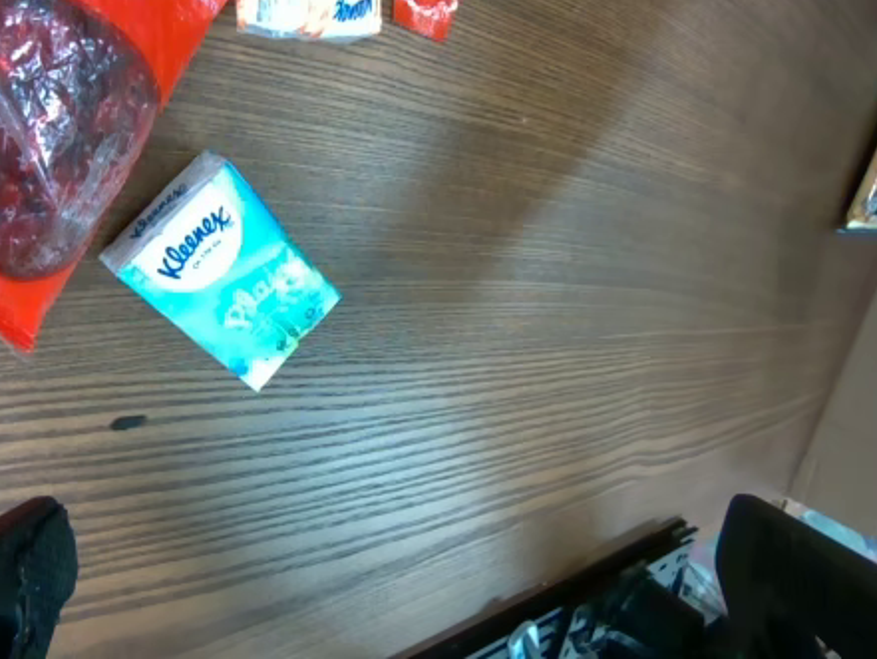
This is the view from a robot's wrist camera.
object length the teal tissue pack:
0.072 m
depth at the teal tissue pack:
0.211 m
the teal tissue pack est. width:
0.049 m
